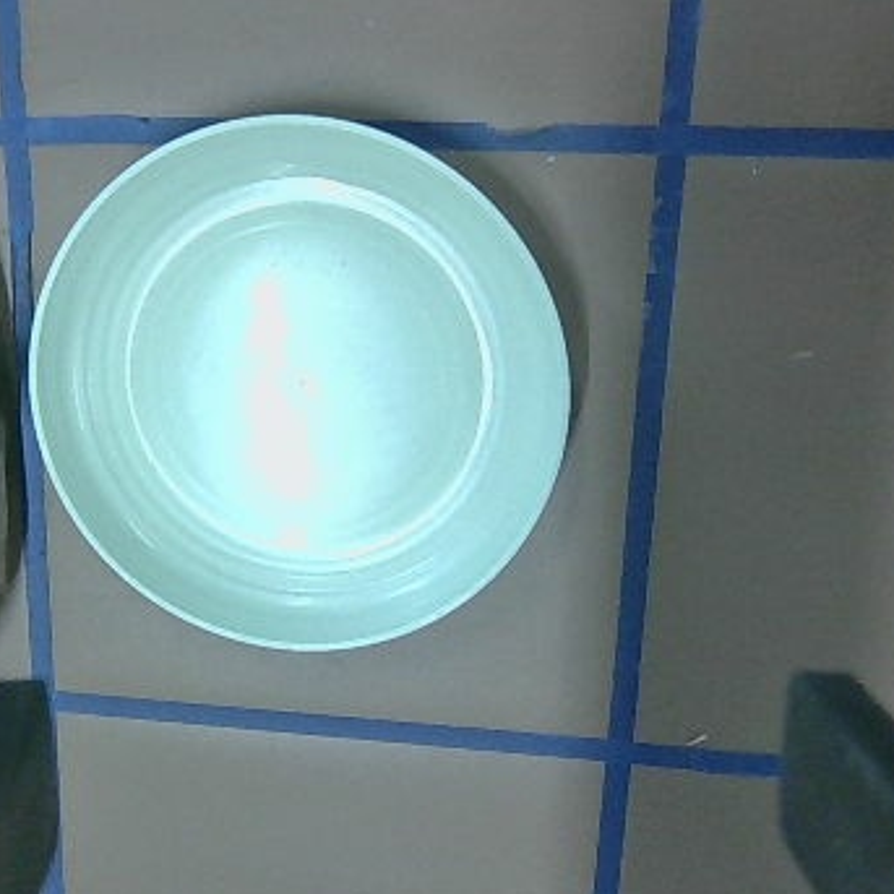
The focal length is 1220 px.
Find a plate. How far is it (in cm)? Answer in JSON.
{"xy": [298, 358], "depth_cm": 45.4}
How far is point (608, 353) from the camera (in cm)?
44.2
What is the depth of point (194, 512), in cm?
47.3
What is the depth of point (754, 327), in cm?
43.2
